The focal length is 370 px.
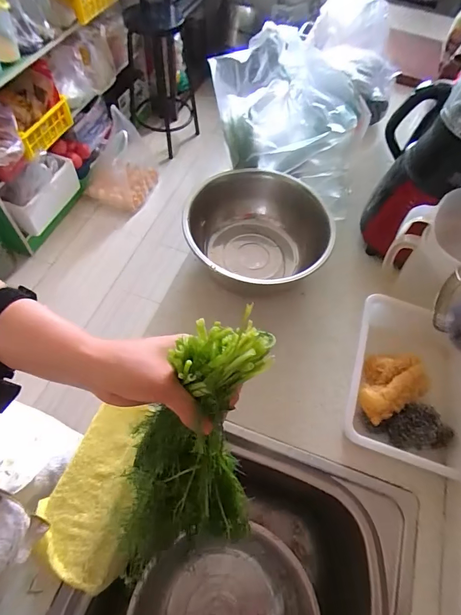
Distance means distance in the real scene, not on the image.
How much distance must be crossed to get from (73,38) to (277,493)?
180.4 cm

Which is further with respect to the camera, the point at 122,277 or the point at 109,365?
the point at 122,277

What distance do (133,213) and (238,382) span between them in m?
1.585

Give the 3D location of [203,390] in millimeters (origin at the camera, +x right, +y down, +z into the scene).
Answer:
(-22, 69, 304)

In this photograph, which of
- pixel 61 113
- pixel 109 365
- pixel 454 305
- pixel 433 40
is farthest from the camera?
pixel 61 113

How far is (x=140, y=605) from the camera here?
57.7 centimetres

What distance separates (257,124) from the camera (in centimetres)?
68.1

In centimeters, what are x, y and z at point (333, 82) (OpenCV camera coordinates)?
(20.0, -43.7, 70.9)

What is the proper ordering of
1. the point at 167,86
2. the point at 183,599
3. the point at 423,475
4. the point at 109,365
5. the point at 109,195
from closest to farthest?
the point at 109,365
the point at 423,475
the point at 183,599
the point at 109,195
the point at 167,86

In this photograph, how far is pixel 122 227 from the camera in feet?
5.576

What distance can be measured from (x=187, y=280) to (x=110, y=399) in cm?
40.8

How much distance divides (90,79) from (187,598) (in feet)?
5.739

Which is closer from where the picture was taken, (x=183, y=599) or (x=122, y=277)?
(x=183, y=599)

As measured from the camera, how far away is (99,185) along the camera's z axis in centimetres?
175.1

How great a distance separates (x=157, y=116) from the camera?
211.4 cm

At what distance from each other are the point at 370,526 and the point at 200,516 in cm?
30.3

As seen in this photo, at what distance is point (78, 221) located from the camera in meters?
1.737

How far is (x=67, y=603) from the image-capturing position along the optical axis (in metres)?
0.459

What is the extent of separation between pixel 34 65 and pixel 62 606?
161.2cm

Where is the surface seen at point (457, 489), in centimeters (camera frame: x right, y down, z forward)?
(31.5, 25.3, 50.8)

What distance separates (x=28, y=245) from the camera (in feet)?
5.107

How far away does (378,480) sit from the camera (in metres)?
0.547

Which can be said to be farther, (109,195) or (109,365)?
(109,195)
